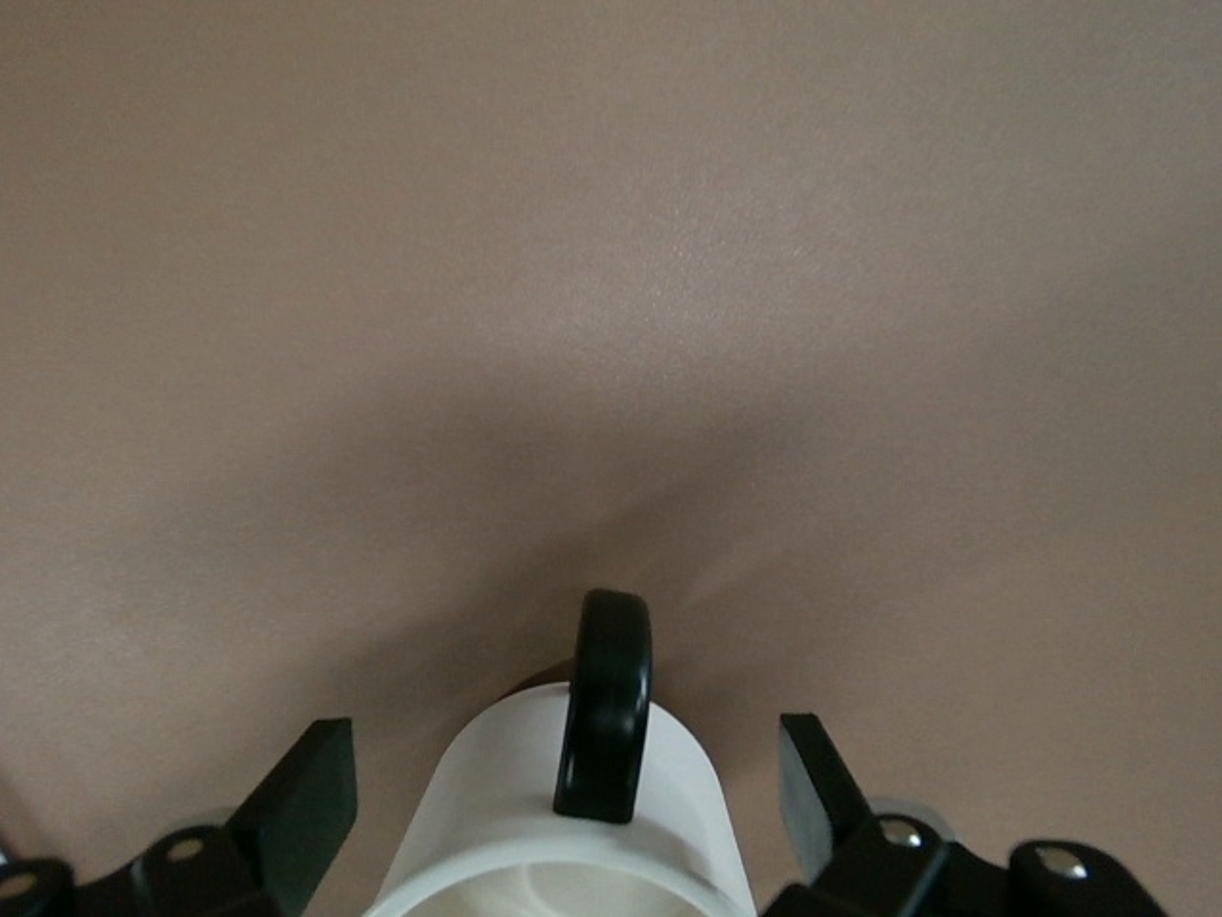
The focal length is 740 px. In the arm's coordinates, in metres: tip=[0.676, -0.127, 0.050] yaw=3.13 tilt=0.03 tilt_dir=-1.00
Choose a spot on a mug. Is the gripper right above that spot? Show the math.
Mug: at (575, 803)
Where the gripper would land: (567, 730)
Gap right in the image ≈ 0.002 m
Gap up in the image ≈ -0.007 m
Image right, in the arm's axes = (cos(yaw), sin(yaw)) = (cos(3.13), sin(3.13)) = (-1.000, 0.012)
Image up, in the arm's axes = (-sin(yaw), cos(yaw)) = (-0.012, -1.000)
Move = gap right * image right + gap up * image up = 0.002 * (-1.000, 0.012) + (-0.007) * (-0.012, -1.000) = (-0.002, 0.007) m
Target = tip + move = (0.676, -0.127) + (-0.002, 0.007) = (0.674, -0.120) m
Length of the move = sqrt((-0.002)^2 + 0.007^2) = 0.007 m
Lined up (within 0.02 m)? 0.007 < 0.02, so yes
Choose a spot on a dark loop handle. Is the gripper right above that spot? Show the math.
Dark loop handle: at (613, 667)
Where the gripper would land: (567, 730)
Gap right in the image ≈ 0.011 m
Gap up in the image ≈ 0.019 m
Image right, in the arm's axes = (cos(yaw), sin(yaw)) = (cos(3.13), sin(3.13)) = (-1.000, 0.012)
Image up, in the arm's axes = (-sin(yaw), cos(yaw)) = (-0.012, -1.000)
Move = gap right * image right + gap up * image up = 0.011 * (-1.000, 0.012) + 0.019 * (-0.012, -1.000) = (-0.011, -0.019) m
Target = tip + move = (0.676, -0.127) + (-0.011, -0.019) = (0.665, -0.146) m
Length of the move = sqrt((-0.011)^2 + (-0.019)^2) = 0.022 m
Lined up (within 0.02 m)? 0.022 >= 0.02, so no
